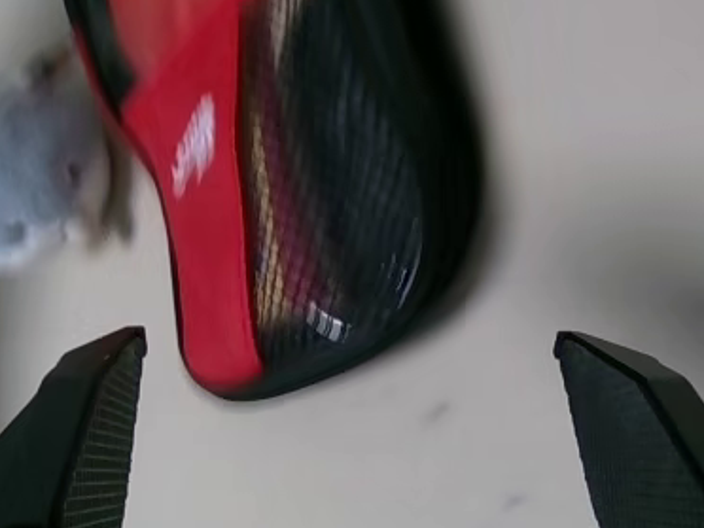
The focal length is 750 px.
**Question:** What is the Euclidean distance between the surface at 218,411 and the surface at 256,199?
(A) 9.4 centimeters (B) 16.8 centimeters
**Answer:** A

**Question:** Work out how far the surface at 175,78 is from the surface at 400,186.
(A) 4.3 centimeters (B) 6.5 centimeters (C) 10.0 centimeters (D) 2.8 centimeters
**Answer:** C

**Question:** Which has the larger distance to the camera, the surface at 137,23 or the surface at 256,199?
(A) the surface at 137,23 (B) the surface at 256,199
**Answer:** A

**Question:** How far into the scene is the surface at 400,186, counting from the camera?
(A) 19.3 centimeters (B) 38.9 centimeters
**Answer:** A

**Question:** What's the camera depth reading for the surface at 218,411?
(A) 64.5 centimeters (B) 42.4 centimeters (C) 98.1 centimeters (D) 27.8 centimeters
**Answer:** D

